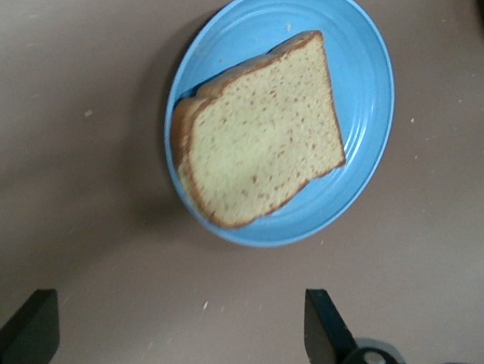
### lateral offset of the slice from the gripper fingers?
4.3 cm to the right

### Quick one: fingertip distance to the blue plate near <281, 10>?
about 22.1 cm

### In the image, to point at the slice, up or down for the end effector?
up

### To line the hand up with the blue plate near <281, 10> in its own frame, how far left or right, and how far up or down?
6.3 cm to the right and 14.4 cm up

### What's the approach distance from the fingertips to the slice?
about 13.2 cm

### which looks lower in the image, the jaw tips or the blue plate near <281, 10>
the jaw tips

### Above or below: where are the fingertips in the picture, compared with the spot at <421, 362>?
above

